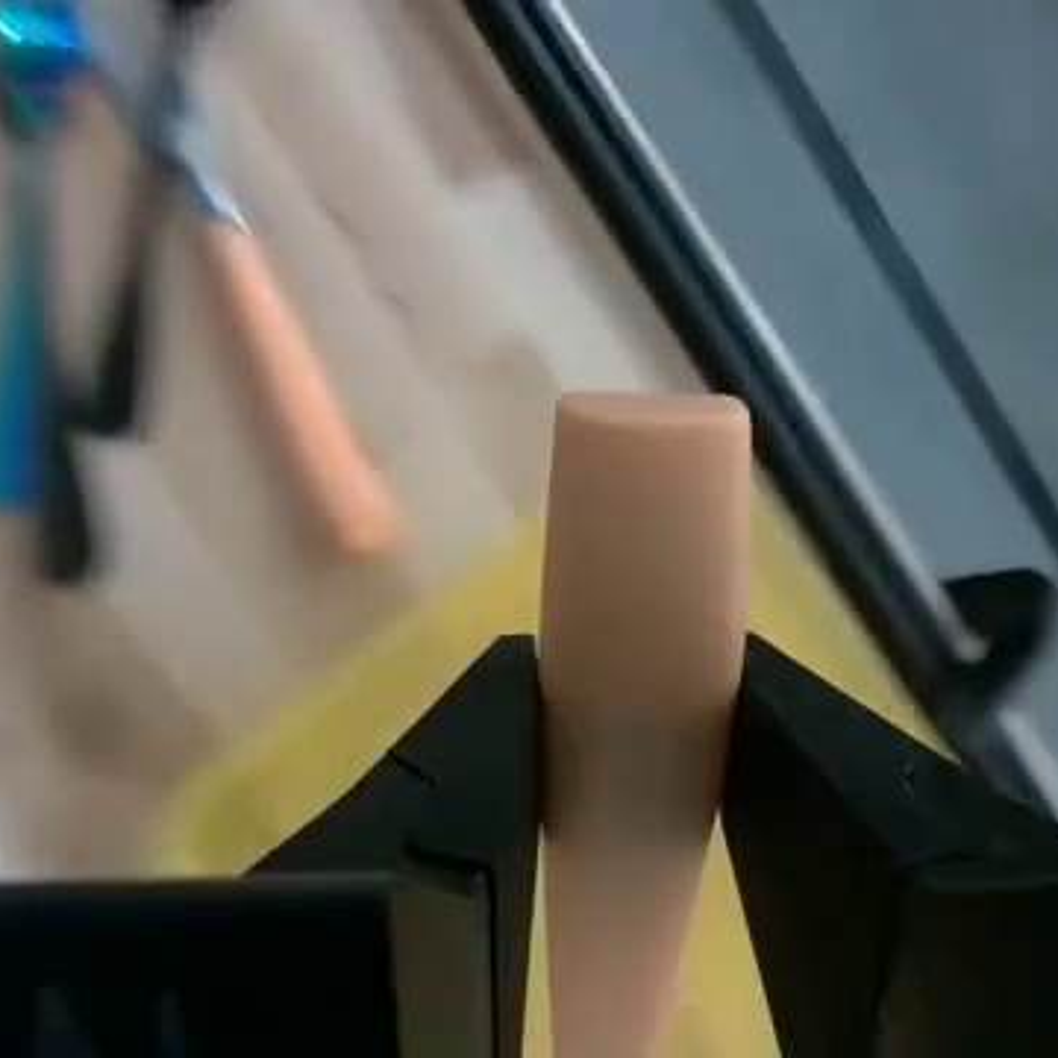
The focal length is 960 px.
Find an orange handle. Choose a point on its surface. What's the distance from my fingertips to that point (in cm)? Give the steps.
Where the fingertips would meet: pixel (652, 690), depth ≈ 10.9 cm
Orange handle: pixel (348, 495), depth ≈ 30.2 cm
Ahead = object depth − fingertip depth = 30.2 − 10.9 = 19.3 cm
Right of the fingertips ≈ -7.7 cm
Down from the fingertips ≈ -2.8 cm
Straight-line distance = √(ahead² + right² + down²) = √(19.3² + (-7.7)² + (-2.8)²) = 21.0 cm
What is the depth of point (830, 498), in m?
0.36
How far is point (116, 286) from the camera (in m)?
0.29
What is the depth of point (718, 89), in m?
1.60
